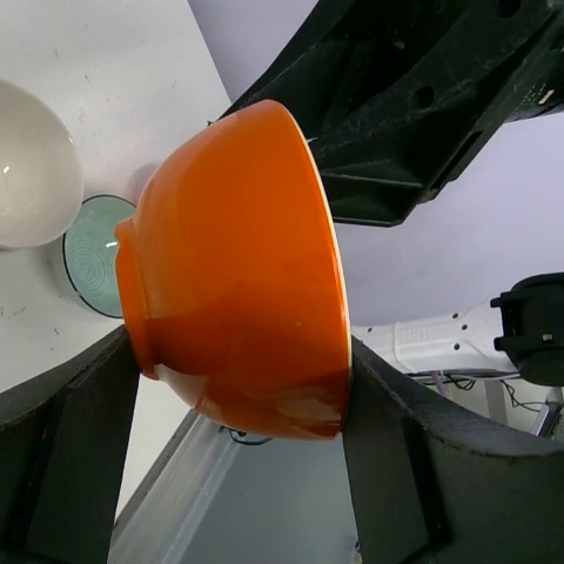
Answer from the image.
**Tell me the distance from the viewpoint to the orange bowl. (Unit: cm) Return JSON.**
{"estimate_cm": 11.1}

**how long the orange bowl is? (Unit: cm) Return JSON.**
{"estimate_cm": 9.0}

